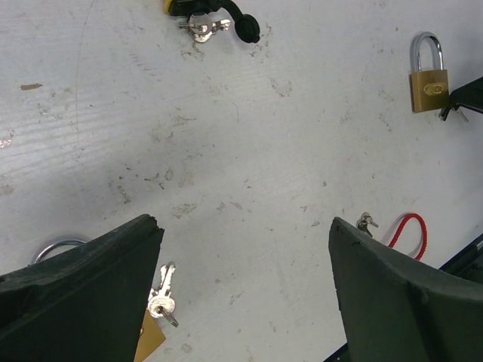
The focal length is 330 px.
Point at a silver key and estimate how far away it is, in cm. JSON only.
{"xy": [161, 305], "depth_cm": 26.9}
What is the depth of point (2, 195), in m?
0.215
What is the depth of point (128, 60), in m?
0.250
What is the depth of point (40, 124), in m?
0.223
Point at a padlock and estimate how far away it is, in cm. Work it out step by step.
Position in the image: (429, 82)
Endpoints: (426, 31), (431, 109)
Size in pixels = sqrt((431 - 426)^2 + (109 - 31)^2) = 78 px
Actual size ≈ 10.3 cm
Depth = focal length * actual size / size in pixels = 330 * 10.3 / 78 = 43.6 cm
